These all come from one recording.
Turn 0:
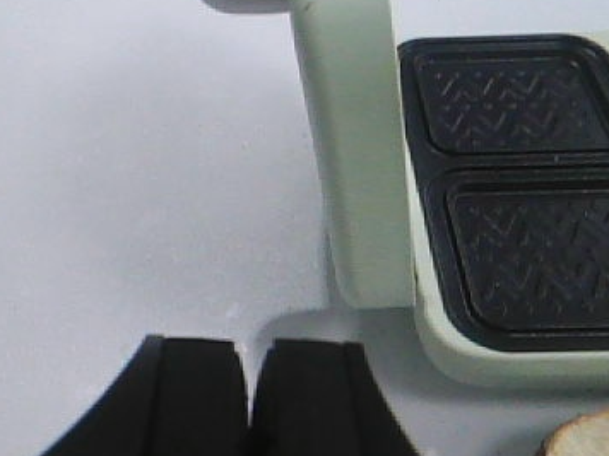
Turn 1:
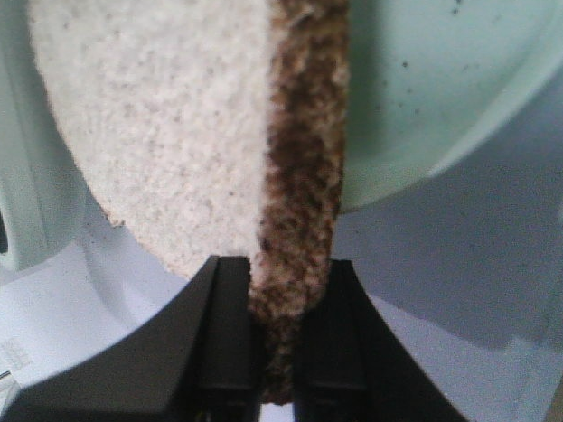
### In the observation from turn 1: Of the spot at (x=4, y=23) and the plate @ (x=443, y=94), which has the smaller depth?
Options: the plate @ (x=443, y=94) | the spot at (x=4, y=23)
the plate @ (x=443, y=94)

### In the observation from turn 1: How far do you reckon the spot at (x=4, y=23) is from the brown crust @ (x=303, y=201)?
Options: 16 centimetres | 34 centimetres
16 centimetres

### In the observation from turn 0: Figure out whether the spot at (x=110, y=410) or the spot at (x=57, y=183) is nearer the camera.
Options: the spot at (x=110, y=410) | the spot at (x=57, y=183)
the spot at (x=110, y=410)

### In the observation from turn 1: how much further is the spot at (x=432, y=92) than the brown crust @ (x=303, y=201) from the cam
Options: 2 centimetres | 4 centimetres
2 centimetres

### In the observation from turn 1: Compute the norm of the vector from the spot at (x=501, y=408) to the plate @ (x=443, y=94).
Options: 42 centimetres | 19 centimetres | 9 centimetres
9 centimetres

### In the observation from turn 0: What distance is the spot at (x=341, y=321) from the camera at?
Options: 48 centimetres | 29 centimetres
48 centimetres

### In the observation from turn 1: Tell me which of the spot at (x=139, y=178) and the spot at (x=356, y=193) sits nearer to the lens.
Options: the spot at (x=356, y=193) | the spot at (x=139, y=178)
the spot at (x=356, y=193)

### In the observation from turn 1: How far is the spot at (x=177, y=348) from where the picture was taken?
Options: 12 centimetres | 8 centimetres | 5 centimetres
8 centimetres

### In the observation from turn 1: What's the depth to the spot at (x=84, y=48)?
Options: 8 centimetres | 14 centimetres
14 centimetres

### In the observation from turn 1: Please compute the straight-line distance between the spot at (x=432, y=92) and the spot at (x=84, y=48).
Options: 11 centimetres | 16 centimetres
11 centimetres

